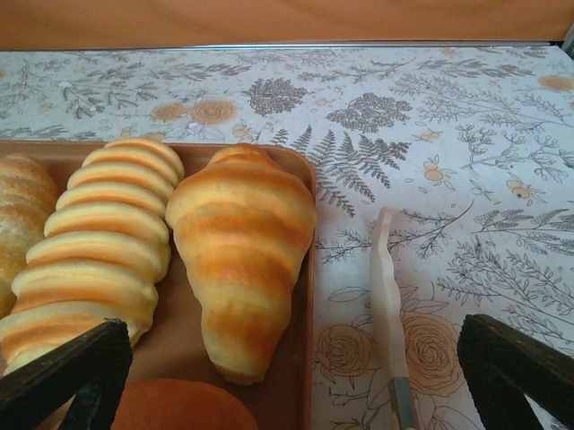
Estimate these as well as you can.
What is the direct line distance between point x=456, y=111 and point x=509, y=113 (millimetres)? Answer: 44mm
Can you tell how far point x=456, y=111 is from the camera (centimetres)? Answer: 29.7cm
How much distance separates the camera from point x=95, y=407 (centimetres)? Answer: 8.2cm
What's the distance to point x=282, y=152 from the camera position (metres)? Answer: 0.250m
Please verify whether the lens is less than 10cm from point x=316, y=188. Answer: nope
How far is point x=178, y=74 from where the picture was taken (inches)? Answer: 13.9in
